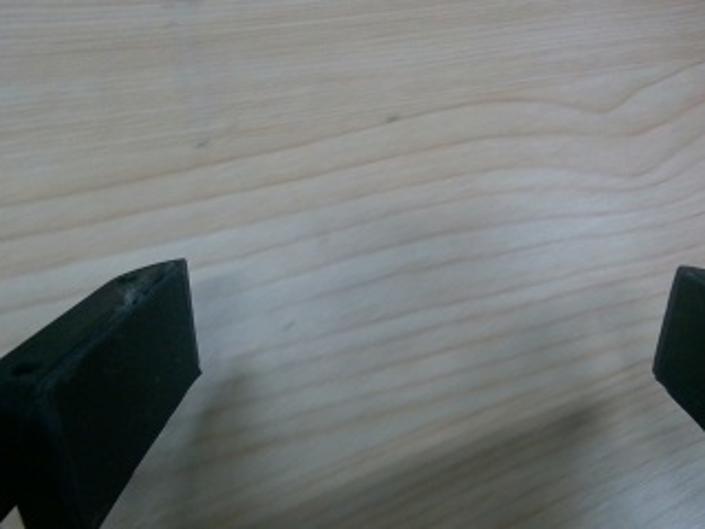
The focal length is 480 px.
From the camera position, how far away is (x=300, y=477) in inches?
3.87

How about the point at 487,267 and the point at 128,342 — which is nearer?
the point at 128,342

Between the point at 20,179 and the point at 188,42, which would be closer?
the point at 20,179

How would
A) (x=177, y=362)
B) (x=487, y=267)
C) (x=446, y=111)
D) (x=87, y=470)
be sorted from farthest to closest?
1. (x=446, y=111)
2. (x=487, y=267)
3. (x=177, y=362)
4. (x=87, y=470)

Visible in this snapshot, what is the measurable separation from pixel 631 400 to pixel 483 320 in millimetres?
37

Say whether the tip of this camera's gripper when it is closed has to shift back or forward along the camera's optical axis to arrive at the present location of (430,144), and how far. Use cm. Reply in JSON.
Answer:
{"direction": "forward", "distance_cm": 2.4}

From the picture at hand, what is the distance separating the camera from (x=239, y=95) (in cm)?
14.6

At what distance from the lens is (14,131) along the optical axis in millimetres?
140

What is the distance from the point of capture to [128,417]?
0.072 meters

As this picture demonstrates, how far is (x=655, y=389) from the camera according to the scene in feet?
0.342

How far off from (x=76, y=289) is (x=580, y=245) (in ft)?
0.412

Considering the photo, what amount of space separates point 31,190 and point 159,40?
6.4cm

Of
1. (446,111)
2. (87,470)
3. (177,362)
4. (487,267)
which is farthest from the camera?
(446,111)

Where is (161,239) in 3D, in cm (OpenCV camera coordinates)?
(-4.8, -0.6, 12.3)

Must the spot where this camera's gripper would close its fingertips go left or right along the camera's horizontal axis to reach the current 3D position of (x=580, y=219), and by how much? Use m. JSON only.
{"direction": "right", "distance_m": 0.045}

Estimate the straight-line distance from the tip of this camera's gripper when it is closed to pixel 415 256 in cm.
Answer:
1.2

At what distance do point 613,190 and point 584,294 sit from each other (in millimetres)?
35

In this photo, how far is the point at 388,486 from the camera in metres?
0.096

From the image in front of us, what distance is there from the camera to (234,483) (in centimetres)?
9.7

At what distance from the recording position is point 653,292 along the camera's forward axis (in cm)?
11.5

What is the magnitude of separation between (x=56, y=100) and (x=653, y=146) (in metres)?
0.178

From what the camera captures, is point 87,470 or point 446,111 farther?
point 446,111

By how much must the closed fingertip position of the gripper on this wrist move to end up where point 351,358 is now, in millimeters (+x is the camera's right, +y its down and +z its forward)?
(-17, 14, -4)

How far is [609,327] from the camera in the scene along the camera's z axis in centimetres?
11.1

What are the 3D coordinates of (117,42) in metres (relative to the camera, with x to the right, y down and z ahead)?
(-0.075, -0.071, 0.158)

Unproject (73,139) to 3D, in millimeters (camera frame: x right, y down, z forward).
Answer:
(-78, -35, 139)

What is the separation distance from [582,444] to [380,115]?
102 millimetres
